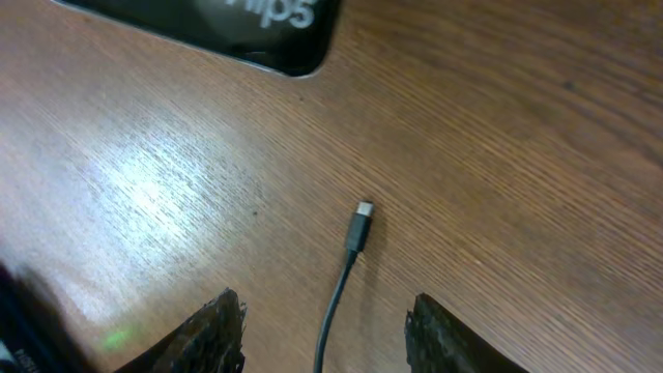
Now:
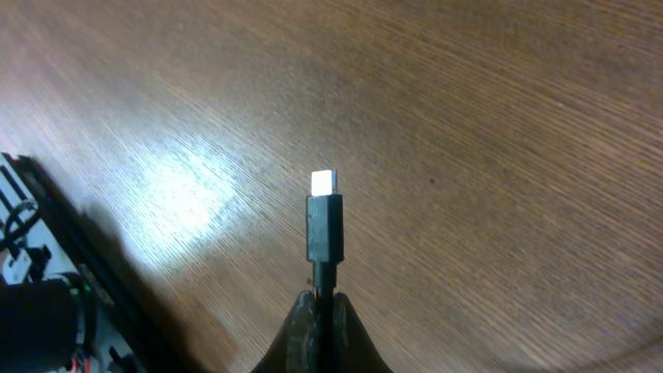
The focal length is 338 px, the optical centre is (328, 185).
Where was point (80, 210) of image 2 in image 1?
[14, 273]
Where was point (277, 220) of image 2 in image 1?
hidden
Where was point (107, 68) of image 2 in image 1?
[29, 125]
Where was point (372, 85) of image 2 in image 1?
[303, 205]
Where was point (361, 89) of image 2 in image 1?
[292, 207]
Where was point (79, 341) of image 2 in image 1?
out of view
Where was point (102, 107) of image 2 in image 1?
[27, 169]
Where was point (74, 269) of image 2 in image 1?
[9, 357]
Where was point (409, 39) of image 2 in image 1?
[340, 163]
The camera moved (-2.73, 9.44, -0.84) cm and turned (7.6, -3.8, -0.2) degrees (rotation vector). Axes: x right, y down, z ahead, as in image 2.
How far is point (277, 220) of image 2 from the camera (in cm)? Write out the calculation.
Same point in image 1: hidden, so can't triangulate
Estimated depth ≈ 21.3 cm
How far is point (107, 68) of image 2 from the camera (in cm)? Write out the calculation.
Same point in image 1: (29, 125)
Lens distortion: small
With the camera's turn undone = (29, 125) rotated by (-7.6, 3.8, 0.2) degrees = (71, 171)
Parallax in y = 171 - 68 = 103 px
Pixels from centre = 171 - 185 = -14 px
Depth = (focal length * move down - pixels from centre * move ahead) / parallax = (338 * 9.44 - (-14) * (-0.84)) / 103 = (3190.72 - 11.76) / 103 = 3178.96 / 103 = 30.9 cm
